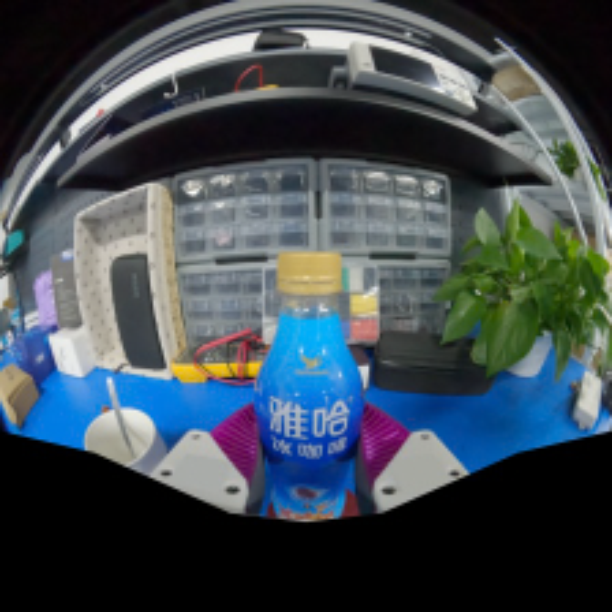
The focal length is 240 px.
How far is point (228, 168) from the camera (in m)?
0.372
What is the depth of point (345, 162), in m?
0.379
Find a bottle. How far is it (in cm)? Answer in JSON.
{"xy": [310, 400], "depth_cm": 9.0}
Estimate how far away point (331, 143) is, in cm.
43.4
